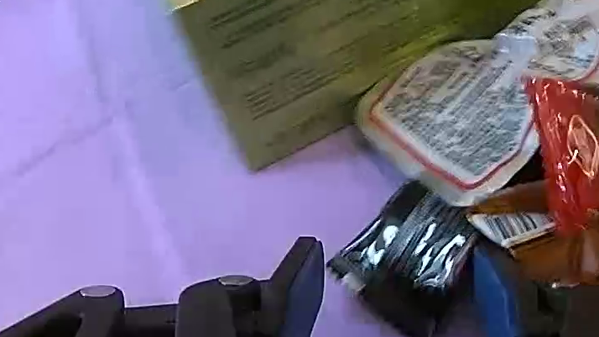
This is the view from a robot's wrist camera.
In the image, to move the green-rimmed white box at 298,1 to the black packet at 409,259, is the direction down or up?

down

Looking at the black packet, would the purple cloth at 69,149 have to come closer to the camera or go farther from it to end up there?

closer

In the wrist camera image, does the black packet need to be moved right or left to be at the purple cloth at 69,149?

left

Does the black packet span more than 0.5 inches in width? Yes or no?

yes

